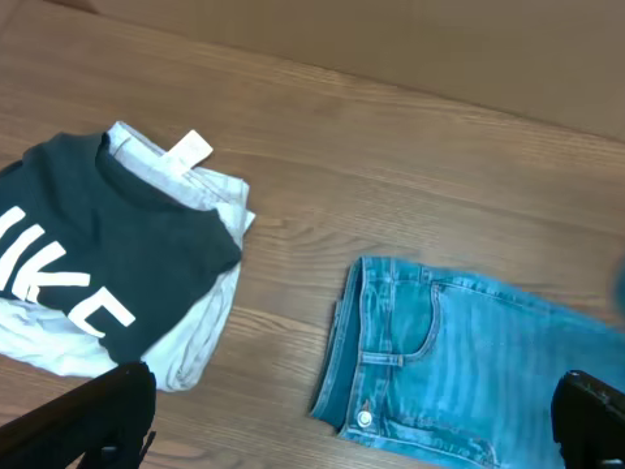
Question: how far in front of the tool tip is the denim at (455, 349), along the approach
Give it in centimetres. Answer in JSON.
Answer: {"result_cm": 31.9}

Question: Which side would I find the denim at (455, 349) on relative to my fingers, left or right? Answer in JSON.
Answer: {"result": "right"}

